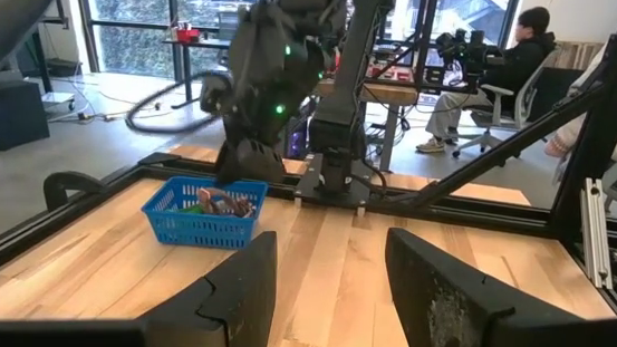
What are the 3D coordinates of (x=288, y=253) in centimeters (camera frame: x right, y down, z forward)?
(-2.7, 10.9, 48.9)

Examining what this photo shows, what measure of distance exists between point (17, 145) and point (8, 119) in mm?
227

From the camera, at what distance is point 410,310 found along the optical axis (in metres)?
0.088

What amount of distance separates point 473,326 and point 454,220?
567 mm

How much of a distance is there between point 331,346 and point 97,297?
0.262 metres

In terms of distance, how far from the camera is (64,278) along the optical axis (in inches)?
16.30

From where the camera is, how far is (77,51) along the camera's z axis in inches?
182.36

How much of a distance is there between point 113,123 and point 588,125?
13.361 feet

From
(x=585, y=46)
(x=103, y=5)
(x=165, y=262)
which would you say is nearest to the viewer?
(x=165, y=262)

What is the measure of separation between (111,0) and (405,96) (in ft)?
14.600

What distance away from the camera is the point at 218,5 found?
4.422 metres

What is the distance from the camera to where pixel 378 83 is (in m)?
1.909

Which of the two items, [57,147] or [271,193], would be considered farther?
[57,147]

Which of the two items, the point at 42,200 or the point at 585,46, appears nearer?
the point at 42,200

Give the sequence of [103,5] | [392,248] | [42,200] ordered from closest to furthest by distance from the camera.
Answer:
[392,248]
[42,200]
[103,5]

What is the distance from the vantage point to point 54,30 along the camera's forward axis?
172.92 inches

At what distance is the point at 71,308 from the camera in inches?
14.71

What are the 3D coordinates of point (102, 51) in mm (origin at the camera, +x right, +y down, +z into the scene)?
(-2766, -1628, 4793)

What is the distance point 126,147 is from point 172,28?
6.757 feet

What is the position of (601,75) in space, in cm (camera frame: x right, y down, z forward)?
(38.5, -12.8, 47.8)

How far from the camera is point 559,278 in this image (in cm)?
47.3

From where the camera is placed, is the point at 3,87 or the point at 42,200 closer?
the point at 42,200

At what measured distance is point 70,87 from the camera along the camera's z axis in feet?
14.847
